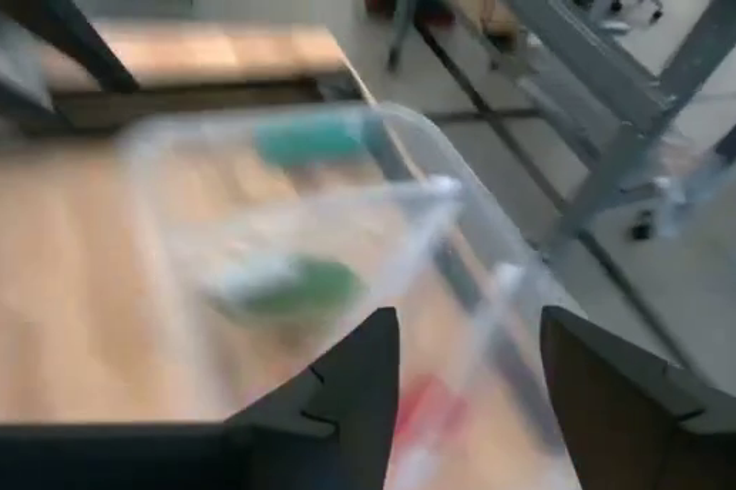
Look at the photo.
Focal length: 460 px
Q: Give the vertical distance between the gripper's pointing direction and the bandage at (x=429, y=413) in the hand-mounted camera view.
[A] down 6.9 in
[B] up 6.9 in
A: [A] down 6.9 in
Q: How far away along the pointing direction is the bandage at (x=429, y=413) from the gripper fingertips?
[A] 7.1 in
[B] 10.8 in
A: [A] 7.1 in
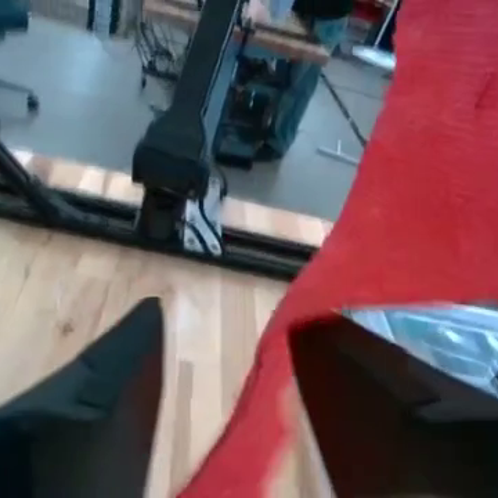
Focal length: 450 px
Q: Give the vertical distance between the gripper's pointing direction and the loose strip at (x=493, y=152) in the hand-mounted camera view.
[A] down 1.7 in
[B] up 1.7 in
A: [B] up 1.7 in
